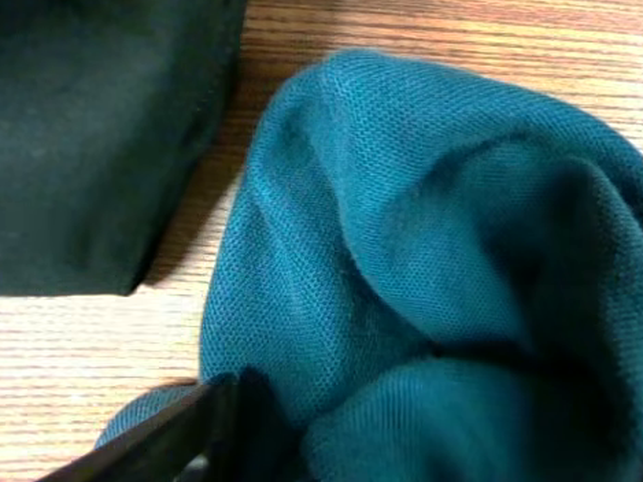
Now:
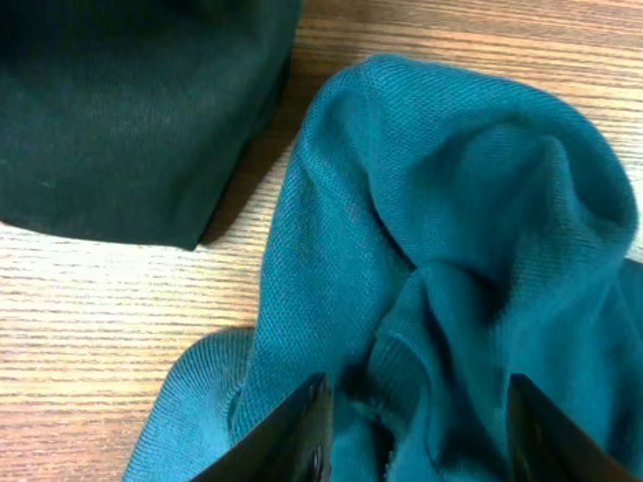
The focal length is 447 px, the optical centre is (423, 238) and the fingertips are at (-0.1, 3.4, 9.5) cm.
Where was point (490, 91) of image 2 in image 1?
[491, 100]
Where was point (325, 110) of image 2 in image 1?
[280, 122]
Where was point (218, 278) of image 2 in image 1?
[169, 323]
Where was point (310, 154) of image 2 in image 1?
[262, 178]
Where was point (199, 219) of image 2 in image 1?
[126, 265]
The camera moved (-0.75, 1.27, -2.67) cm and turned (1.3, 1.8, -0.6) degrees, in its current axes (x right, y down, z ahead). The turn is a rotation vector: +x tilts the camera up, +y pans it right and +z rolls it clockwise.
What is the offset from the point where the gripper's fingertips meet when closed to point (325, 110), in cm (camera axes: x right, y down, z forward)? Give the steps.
In image 1: (280, 122)
Lens distortion: small
With the camera's turn undone = (280, 122) rotated by (-1.3, -1.8, 0.6) degrees = (266, 130)
Shift in x = 266 - 325 = -59 px
Pixels from centre = 266 - 423 = -157 px
Depth = (focal length * move right - pixels from centre * move ahead) / shift = (447 * (-0.75) - (-157) * (-2.67)) / (-59) = (-335.25 - 419.19) / (-59) = -754.44 / (-59) = 12.8 cm
Right of the camera = (x - centre x) * depth / focal length = (325 - 423) * 12.8 / 447 = -2.8 cm
Down from the camera = (y - centre y) * depth / focal length = (110 - 238) * 12.8 / 447 = -3.7 cm
Offset = (right, down, depth) - fingertips = (-2.8, -3.7, 12.8) - (-0.1, 3.4, 9.5) = (-2.7, -7.1, 3.3) cm
Is that point where the fingertips would close? no
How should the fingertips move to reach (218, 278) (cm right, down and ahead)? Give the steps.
In image 1: (169, 323)
Lens distortion: small
With the camera's turn undone = (169, 323) rotated by (-1.3, -1.8, 0.6) degrees = (148, 332)
Shift in x = 148 - 218 = -70 px
Pixels from centre = 148 - 423 = -275 px
Depth = (focal length * move right - pixels from centre * move ahead) / shift = (447 * (-0.75) - (-275) * (-2.67)) / (-70) = (-335.25 - 734.25) / (-70) = -1069.5 / (-70) = 15.3 cm
Right of the camera = (x - centre x) * depth / focal length = (218 - 423) * 15.3 / 447 = -7.0 cm
Down from the camera = (y - centre y) * depth / focal length = (278 - 238) * 15.3 / 447 = 1.4 cm
Offset = (right, down, depth) - fingertips = (-7.0, 1.4, 15.3) - (-0.1, 3.4, 9.5) = (-6.9, -2.0, 5.8) cm
Is that point where the fingertips would close? no
